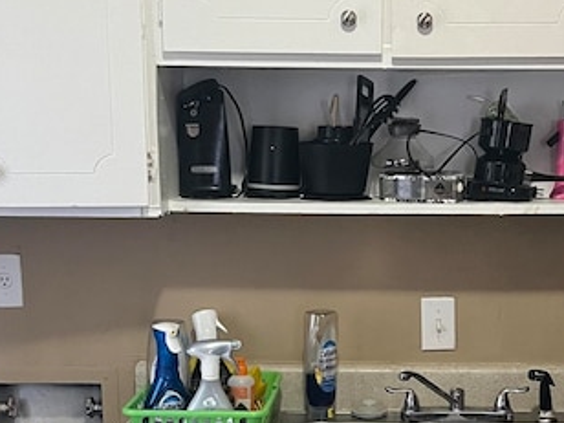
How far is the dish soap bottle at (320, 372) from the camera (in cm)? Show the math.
Edges: (321, 310), (320, 420)
Physical size ≈ 25.4 cm
Size in the image = sqrt((321 - 320)^2 + (420 - 310)^2) = 110 px
Focal length ≈ 1090 px
Distance = focal length * physical size / size in the image = 1090 * 25.4 / 110 = 251.7 cm
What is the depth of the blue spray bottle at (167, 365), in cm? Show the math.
Edges: (174, 321), (165, 410)
Physical size ≈ 19.3 cm
Size in the image = sqrt((174 - 165)^2 + (410 - 321)^2) = 89 px
Distance = focal length * physical size / size in the image = 1090 * 19.3 / 89 = 236.4 cm
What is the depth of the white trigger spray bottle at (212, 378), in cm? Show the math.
Edges: (214, 340), (214, 410)
Physical size ≈ 15.0 cm
Size in the image = 410 - 340 = 70 px
Distance = focal length * physical size / size in the image = 1090 * 15.0 / 70 = 233.6 cm
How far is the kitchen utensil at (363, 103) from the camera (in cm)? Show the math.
Edges: (364, 75), (359, 140)
Physical size ≈ 14.7 cm
Size in the image = sqrt((364 - 359)^2 + (140 - 75)^2) = 65 px
Distance = focal length * physical size / size in the image = 1090 * 14.7 / 65 = 246.5 cm
